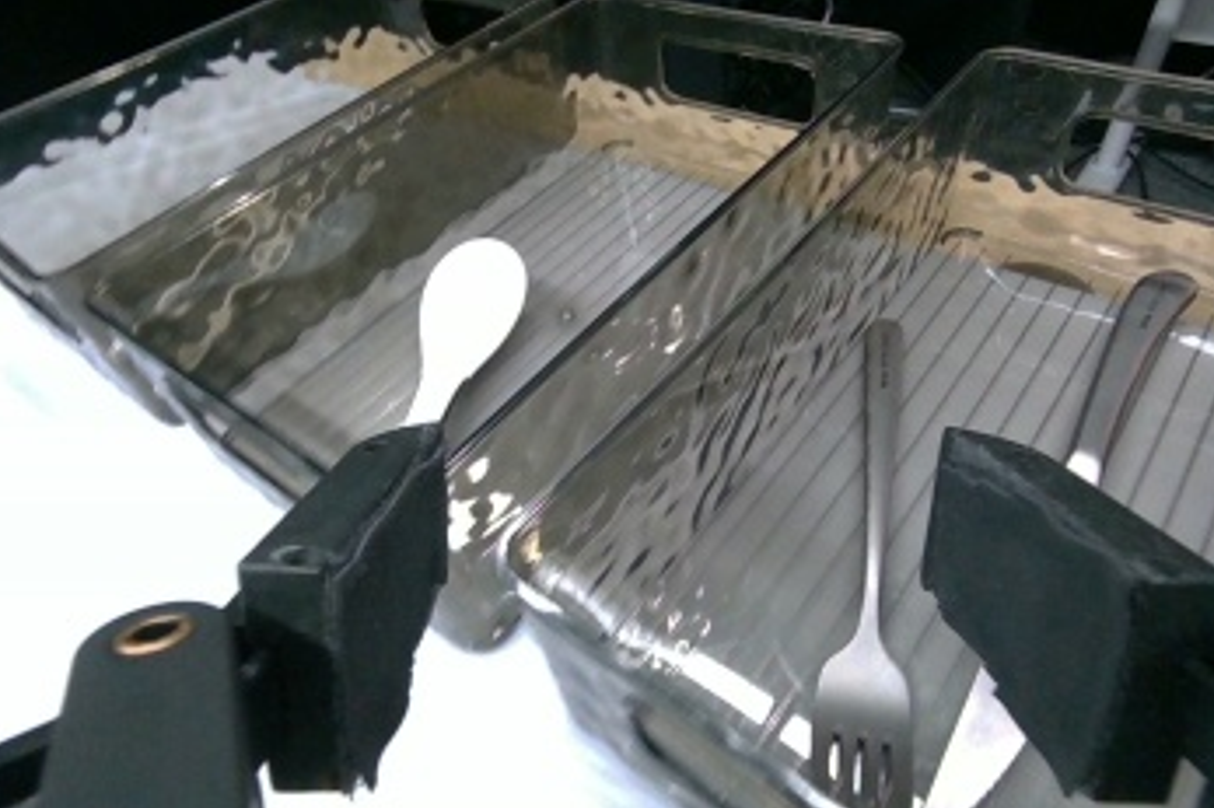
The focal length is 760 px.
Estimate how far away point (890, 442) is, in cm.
24.9
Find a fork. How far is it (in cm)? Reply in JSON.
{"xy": [869, 575], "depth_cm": 21.8}
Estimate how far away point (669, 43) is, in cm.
35.4
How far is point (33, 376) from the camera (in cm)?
33.8
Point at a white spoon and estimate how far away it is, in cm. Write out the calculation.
Location: (467, 320)
Edges: (421, 326), (505, 336)
Apparent span = sqrt((505 - 421)^2 + (336 - 326)^2) = 85 px
Actual span: about 3.3 cm
Distance = focal length * actual span / apparent span = 760 * 3.3 / 85 = 29.5 cm
